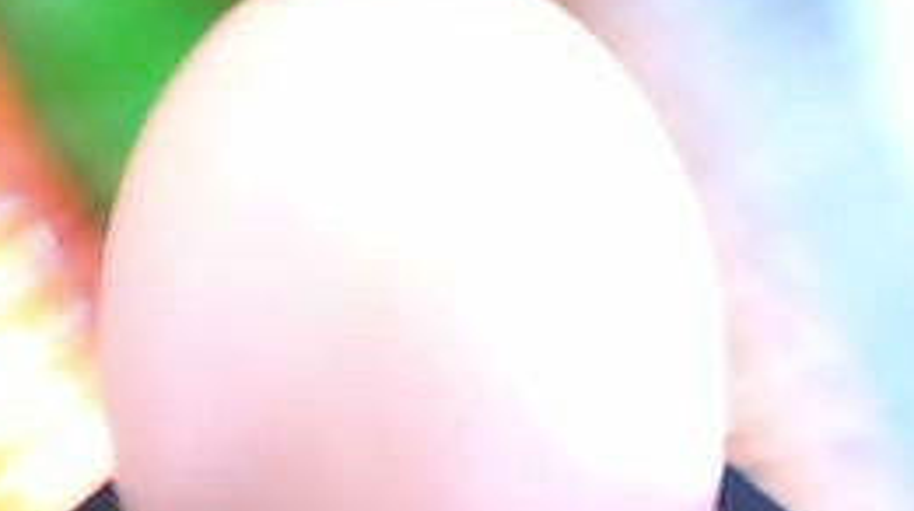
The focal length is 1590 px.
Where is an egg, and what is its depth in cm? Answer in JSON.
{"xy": [411, 327], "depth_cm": 9.1}
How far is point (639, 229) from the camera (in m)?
0.101
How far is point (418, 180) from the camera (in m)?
0.094
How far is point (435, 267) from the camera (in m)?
0.092
